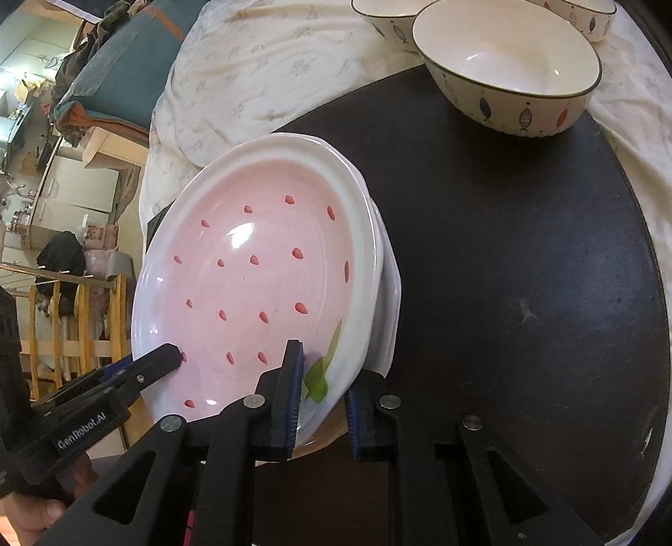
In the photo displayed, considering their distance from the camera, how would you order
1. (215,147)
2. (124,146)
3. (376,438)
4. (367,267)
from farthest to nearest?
(124,146), (215,147), (367,267), (376,438)

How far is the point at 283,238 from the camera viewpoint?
6.13 inches

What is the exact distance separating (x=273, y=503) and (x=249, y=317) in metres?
0.17

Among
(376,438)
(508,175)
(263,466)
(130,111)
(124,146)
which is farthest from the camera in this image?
(124,146)

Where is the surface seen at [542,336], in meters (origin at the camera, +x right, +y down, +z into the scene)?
(0.109, 0.032, 0.110)

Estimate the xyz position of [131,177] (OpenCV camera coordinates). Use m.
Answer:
(-1.725, -0.840, 1.755)

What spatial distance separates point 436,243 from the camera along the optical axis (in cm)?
14.7

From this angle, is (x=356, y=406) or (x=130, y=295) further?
(x=130, y=295)

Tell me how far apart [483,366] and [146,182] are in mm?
482

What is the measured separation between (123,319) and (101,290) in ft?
1.76

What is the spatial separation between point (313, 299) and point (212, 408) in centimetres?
10.0

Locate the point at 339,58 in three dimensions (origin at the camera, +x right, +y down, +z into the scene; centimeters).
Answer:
(0.7, -21.2, 20.9)

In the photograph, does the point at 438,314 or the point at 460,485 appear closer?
the point at 460,485

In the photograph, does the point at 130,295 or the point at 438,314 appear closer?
the point at 438,314

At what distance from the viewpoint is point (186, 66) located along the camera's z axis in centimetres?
36.6

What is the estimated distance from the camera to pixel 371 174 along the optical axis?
174 millimetres

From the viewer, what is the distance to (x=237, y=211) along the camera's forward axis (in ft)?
0.58

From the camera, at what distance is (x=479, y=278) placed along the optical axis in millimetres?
133

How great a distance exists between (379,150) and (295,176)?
66mm

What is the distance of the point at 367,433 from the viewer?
0.07 meters

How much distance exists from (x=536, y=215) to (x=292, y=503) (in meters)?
0.27

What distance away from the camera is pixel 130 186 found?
5.632 feet

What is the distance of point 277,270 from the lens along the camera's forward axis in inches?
6.11
